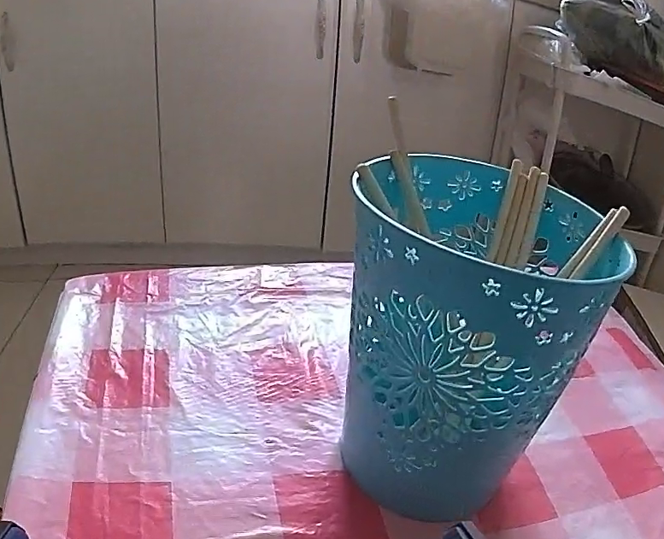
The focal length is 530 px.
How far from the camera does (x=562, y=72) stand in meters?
0.833

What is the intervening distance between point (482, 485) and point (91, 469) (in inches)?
8.12

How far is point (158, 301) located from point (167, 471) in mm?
166

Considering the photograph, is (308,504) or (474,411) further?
(308,504)

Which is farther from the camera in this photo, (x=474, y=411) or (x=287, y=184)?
(x=287, y=184)

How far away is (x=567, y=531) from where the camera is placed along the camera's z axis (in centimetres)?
25.5

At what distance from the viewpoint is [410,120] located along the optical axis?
110.8cm

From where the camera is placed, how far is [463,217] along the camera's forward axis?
0.945 ft

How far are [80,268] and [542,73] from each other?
1.135 metres

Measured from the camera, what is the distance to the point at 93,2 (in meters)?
0.912

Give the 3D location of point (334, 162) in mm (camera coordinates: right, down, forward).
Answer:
(11, -236, 1148)

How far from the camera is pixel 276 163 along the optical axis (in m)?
1.140

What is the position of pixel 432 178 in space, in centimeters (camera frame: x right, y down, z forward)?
(5.5, -5.0, 28.0)

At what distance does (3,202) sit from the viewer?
109.8 cm

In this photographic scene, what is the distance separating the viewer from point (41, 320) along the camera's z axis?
1030 mm

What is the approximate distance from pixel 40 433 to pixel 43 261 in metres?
1.105

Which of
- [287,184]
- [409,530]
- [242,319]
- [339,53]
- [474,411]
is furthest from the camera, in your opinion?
[287,184]

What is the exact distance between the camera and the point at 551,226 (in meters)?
0.266

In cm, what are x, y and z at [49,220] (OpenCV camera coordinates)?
(-66.8, -14.3, 114.3)

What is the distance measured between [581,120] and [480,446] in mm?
1086

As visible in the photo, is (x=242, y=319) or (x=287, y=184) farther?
(x=287, y=184)

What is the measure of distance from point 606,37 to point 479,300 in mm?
902

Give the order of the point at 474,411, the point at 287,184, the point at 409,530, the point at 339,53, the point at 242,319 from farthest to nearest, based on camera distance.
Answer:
the point at 287,184
the point at 339,53
the point at 242,319
the point at 409,530
the point at 474,411
